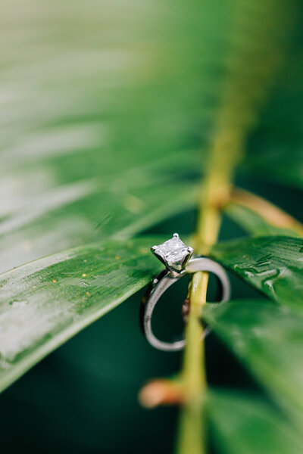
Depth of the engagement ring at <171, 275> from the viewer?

11 cm.

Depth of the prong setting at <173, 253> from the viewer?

10 cm.

